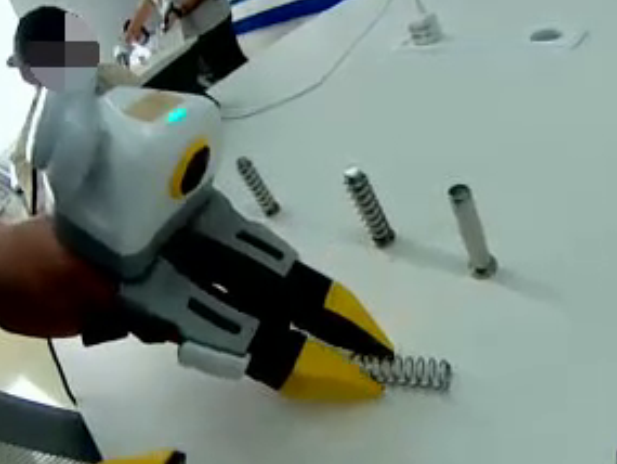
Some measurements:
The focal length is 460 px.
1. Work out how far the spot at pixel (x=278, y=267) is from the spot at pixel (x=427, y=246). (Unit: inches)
4 inches
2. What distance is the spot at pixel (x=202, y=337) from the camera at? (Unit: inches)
7 inches
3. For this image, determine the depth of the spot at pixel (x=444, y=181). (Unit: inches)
13 inches
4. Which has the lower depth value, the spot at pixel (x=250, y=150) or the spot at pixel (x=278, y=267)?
The spot at pixel (x=278, y=267)
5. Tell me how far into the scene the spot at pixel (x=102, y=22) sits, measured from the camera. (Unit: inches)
156 inches
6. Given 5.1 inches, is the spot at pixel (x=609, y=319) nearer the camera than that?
No
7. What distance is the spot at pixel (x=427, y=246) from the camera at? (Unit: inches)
11 inches
